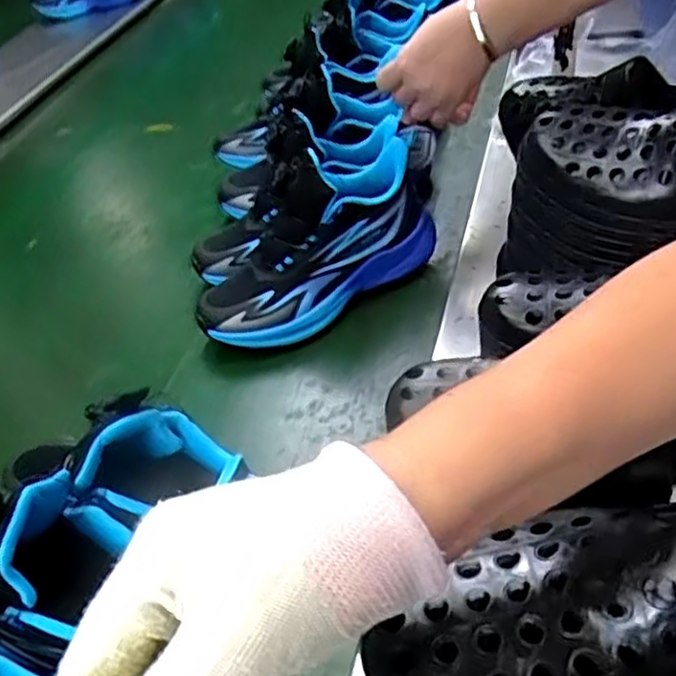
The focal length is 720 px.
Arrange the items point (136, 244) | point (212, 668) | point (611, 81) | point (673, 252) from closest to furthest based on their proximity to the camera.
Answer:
point (212, 668) < point (673, 252) < point (611, 81) < point (136, 244)

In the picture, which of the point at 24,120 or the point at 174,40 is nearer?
the point at 24,120

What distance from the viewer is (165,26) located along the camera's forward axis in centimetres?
153.2

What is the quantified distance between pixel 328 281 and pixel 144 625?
1.610ft

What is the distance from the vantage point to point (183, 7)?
162.1cm

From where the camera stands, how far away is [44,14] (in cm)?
160.1

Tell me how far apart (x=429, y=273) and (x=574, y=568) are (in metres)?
0.499

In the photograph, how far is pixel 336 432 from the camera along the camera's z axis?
0.583m

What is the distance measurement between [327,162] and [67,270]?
22.14 inches

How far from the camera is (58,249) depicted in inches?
44.53

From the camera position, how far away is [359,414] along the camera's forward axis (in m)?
0.599

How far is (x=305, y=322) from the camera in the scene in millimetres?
665

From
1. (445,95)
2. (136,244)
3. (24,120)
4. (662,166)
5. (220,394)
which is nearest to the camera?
(662,166)

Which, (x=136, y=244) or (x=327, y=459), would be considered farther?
(x=136, y=244)

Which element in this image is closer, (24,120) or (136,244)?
(136,244)

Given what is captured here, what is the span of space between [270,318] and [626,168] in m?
0.327

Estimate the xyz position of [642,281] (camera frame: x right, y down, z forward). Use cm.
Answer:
(11.2, -2.0, 26.3)

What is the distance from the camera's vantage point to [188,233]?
971 millimetres

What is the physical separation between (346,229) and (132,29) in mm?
1074

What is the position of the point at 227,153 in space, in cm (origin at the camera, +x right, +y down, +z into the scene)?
(-14.0, -23.4, 91.4)

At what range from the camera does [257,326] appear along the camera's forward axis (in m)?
0.663

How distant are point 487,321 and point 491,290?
0.023 m

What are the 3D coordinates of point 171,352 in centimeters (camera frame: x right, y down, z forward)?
(-16.4, 1.5, 71.0)
